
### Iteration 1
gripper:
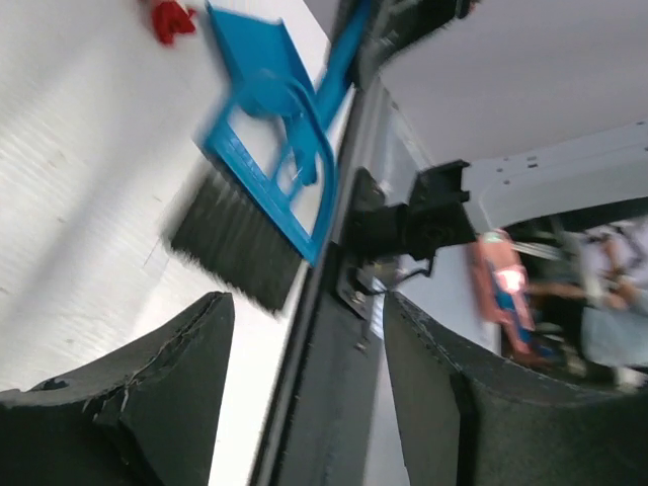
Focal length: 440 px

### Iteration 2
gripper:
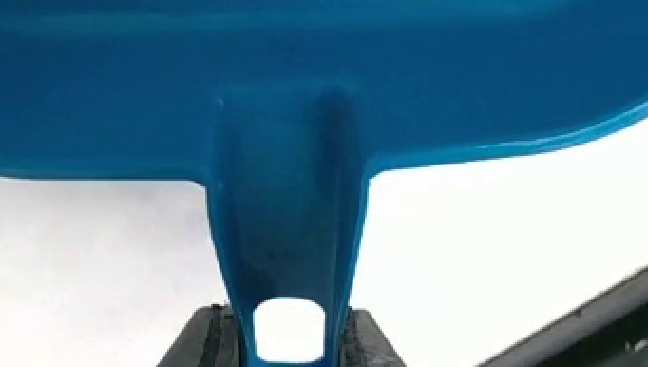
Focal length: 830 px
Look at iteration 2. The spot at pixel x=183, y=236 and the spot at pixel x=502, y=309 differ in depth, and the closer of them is the spot at pixel x=183, y=236.
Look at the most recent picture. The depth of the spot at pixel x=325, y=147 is 4.6 inches.
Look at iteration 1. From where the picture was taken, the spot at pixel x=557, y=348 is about 95.1 inches away.
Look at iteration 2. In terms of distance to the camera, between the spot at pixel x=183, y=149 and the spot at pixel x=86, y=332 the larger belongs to the spot at pixel x=86, y=332.
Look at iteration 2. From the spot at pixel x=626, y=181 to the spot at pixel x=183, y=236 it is 3.9 inches.
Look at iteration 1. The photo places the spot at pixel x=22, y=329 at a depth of 8.8 inches.
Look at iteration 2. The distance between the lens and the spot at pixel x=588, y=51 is 4.9 inches.
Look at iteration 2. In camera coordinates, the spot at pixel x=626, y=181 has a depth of 7.3 inches.
